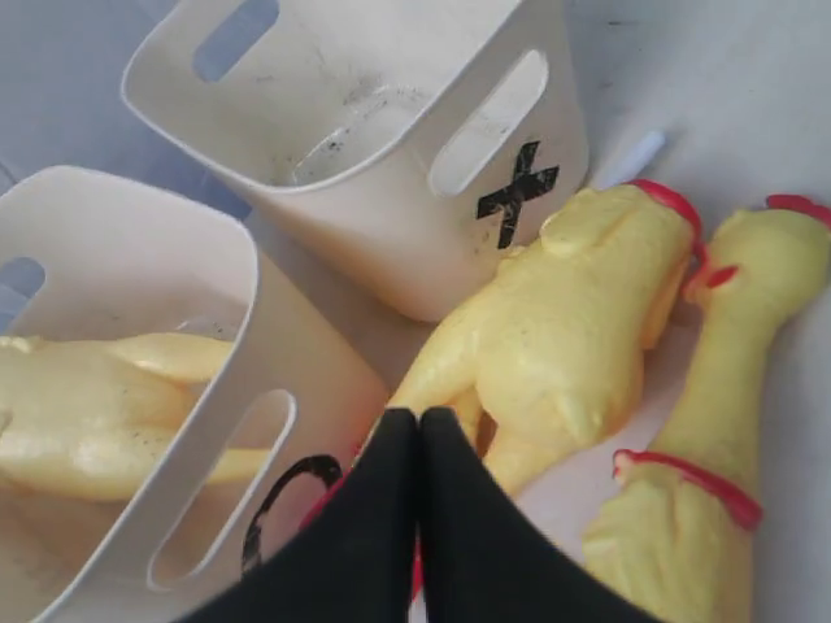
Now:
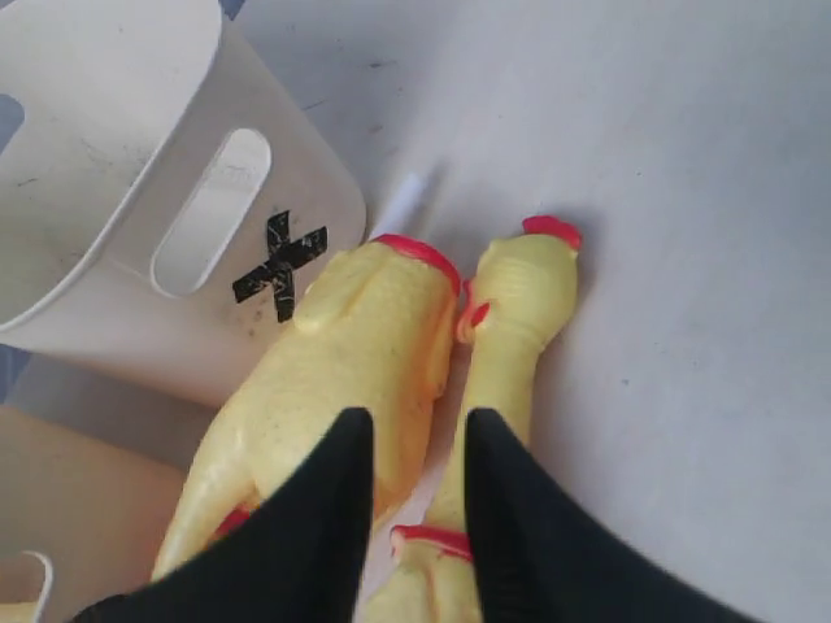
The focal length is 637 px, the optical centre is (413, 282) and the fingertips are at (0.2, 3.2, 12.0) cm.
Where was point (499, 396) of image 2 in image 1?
[740, 355]
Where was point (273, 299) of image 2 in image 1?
[500, 224]
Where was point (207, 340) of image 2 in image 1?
[443, 247]
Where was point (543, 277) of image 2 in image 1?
[801, 251]
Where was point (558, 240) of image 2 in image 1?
[814, 220]
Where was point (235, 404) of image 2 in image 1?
[474, 306]
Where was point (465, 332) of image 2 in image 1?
[695, 293]
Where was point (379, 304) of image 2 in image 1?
[633, 242]
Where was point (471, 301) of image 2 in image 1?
[708, 264]
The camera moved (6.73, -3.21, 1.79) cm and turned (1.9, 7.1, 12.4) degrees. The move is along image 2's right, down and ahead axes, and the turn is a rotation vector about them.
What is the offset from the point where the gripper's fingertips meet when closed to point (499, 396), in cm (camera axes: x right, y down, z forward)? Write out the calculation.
Same point in image 1: (740, 355)
Lens distortion: small
Corrected for the turn = (740, 355) rotated by (-1.9, -7.1, -12.4) degrees = (657, 312)
Shift in x = 657 - 499 = 158 px
Pixels from centre = 657 - 413 = 244 px
Depth = (focal length · move right - pixels from centre · move ahead) / shift = (637 · 6.73 - 244 · 1.79) / 158 = (4287.01 - 436.76) / 158 = 3850.25 / 158 = 24.4 cm
Right of the camera = (x - centre x) · depth / focal length = (499 - 413) · 24.4 / 637 = 3.3 cm
Down from the camera = (y - centre y) · depth / focal length = (396 - 282) · 24.4 / 637 = 4.4 cm
Offset = (right, down, depth) - fingertips = (3.3, 4.4, 24.4) - (0.2, 3.2, 12.0) = (3.1, 1.2, 12.4) cm
Between the fingers? no
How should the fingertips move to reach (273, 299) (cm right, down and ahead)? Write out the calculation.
Same point in image 1: (500, 224)
Lens distortion: small
Corrected for the turn = (500, 224) rotated by (-1.9, -7.1, -12.4) degrees = (409, 237)
Shift in x = 409 - 273 = 136 px
Pixels from centre = 409 - 413 = -4 px
Depth = (focal length · move right - pixels from centre · move ahead) / shift = (637 · 6.73 - (-4) · 1.79) / 136 = (4287.01 - (-7.16)) / 136 = 4294.17 / 136 = 31.6 cm
Right of the camera = (x - centre x) · depth / focal length = (273 - 413) · 31.6 / 637 = -6.9 cm
Down from the camera = (y - centre y) · depth / focal length = (299 - 282) · 31.6 / 637 = 0.8 cm
Offset = (right, down, depth) - fingertips = (-6.9, 0.8, 31.6) - (0.2, 3.2, 12.0) = (-7.1, -2.4, 19.6) cm
Between the fingers? no
